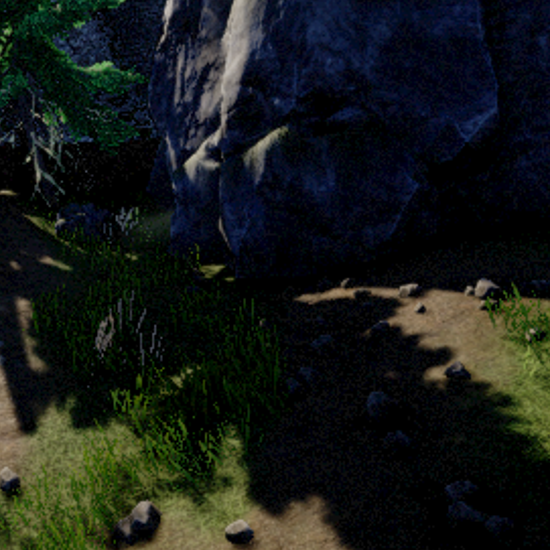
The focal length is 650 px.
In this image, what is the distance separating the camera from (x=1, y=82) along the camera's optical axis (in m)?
13.1

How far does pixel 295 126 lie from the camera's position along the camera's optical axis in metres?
10.1

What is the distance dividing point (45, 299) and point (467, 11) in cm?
778

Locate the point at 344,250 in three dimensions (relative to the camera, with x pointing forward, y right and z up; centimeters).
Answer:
(999, 95, 43)

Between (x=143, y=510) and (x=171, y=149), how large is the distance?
29.6 ft

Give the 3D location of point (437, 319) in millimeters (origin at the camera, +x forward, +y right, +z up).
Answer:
(7783, 1739, -432)

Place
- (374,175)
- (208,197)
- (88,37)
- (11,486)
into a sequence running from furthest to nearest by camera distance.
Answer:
1. (88,37)
2. (208,197)
3. (374,175)
4. (11,486)

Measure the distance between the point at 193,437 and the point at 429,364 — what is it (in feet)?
8.15

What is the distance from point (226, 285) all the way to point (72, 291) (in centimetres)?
251

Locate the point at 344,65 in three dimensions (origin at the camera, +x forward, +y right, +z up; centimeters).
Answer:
(982, 100, 322)

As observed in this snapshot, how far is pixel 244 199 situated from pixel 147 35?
21.1 meters

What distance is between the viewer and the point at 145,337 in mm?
9137

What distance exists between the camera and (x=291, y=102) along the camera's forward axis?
10.00 m

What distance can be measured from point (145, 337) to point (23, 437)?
8.40 feet

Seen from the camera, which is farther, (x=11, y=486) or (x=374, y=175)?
(x=374, y=175)

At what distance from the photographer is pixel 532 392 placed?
20.2 feet

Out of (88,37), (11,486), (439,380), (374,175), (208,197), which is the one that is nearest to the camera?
(11,486)

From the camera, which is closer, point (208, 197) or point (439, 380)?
point (439, 380)

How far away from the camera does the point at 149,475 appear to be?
20.8 feet

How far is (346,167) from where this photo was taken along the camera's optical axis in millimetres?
9885

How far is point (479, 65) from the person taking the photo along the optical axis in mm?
9800

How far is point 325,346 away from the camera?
7955mm
